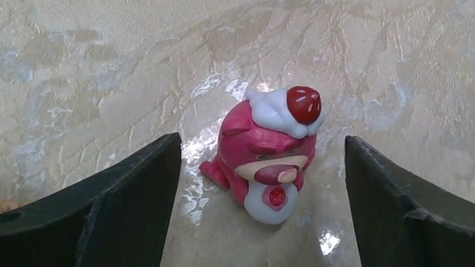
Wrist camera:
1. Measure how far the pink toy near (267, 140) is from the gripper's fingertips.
About 1.0 in
